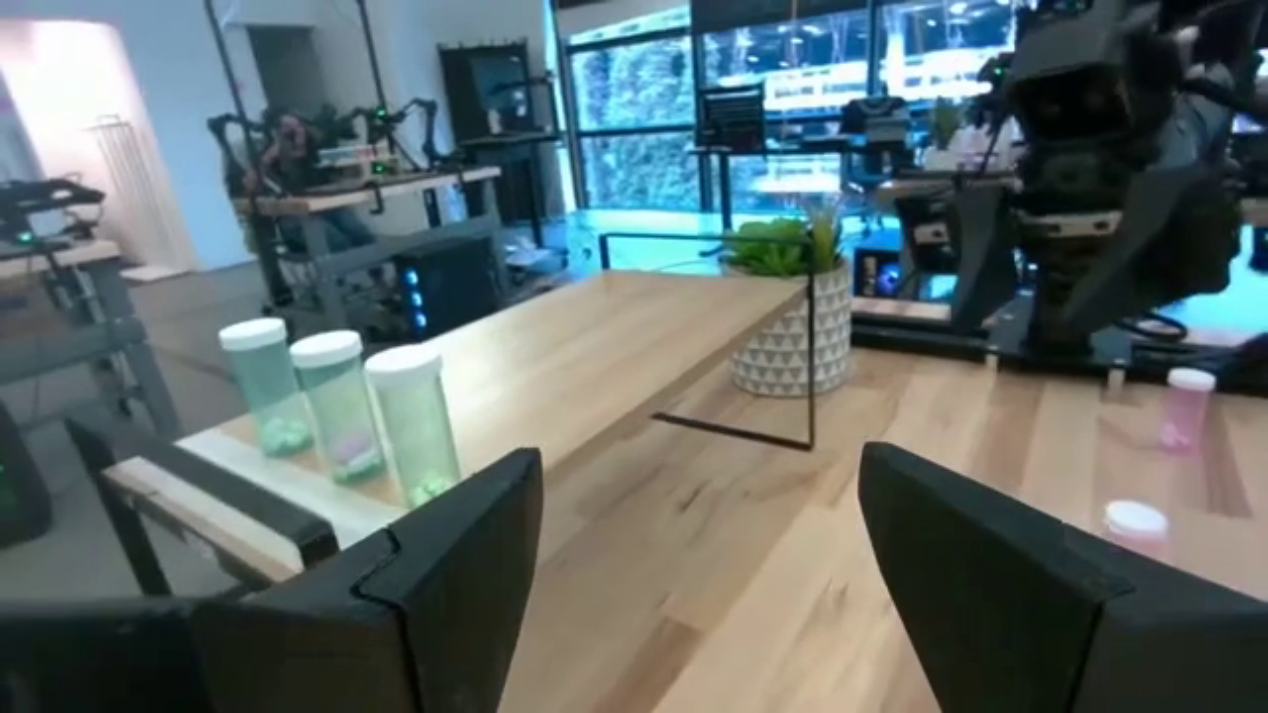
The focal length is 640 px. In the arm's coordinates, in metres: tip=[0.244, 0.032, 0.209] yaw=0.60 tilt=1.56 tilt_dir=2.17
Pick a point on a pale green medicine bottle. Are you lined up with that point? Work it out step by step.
Pale green medicine bottle: at (403, 369)
Where the gripper would land if lowered vertically: below the image
Offset right in the image: about -0.098 m
Offset up in the image: about 0.119 m
Image right, in the arm's axes = (cos(yaw), sin(yaw)) = (cos(0.60), sin(0.60)) = (0.825, 0.565)
Image up, in the arm's axes = (-sin(yaw), cos(yaw)) = (-0.565, 0.825)
Move = offset right * image right + offset up * image up = -0.098 * (0.825, 0.565) + 0.119 * (-0.565, 0.825) = (-0.148, 0.043) m
Target = tip + move = (0.244, 0.032) + (-0.148, 0.043) = (0.096, 0.075) m
Length of the move = sqrt((-0.148)^2 + 0.043^2) = 0.154 m
Lined up (within 0.02 m)? 0.154 >= 0.02, so no
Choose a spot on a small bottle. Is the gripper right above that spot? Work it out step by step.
Small bottle: at (323, 355)
Where the gripper would land if lowered vertically: below the image
Offset right in the image: about -0.140 m
Offset up in the image: about 0.146 m
Image right, in the arm's axes = (cos(yaw), sin(yaw)) = (cos(0.60), sin(0.60)) = (0.825, 0.565)
Image up, in the arm's axes = (-sin(yaw), cos(yaw)) = (-0.565, 0.825)
Move = offset right * image right + offset up * image up = -0.140 * (0.825, 0.565) + 0.146 * (-0.565, 0.825) = (-0.198, 0.041) m
Target = tip + move = (0.244, 0.032) + (-0.198, 0.041) = (0.046, 0.073) m
Length of the move = sqrt((-0.198)^2 + 0.041^2) = 0.202 m
Lined up (within 0.02 m)? 0.202 >= 0.02, so no
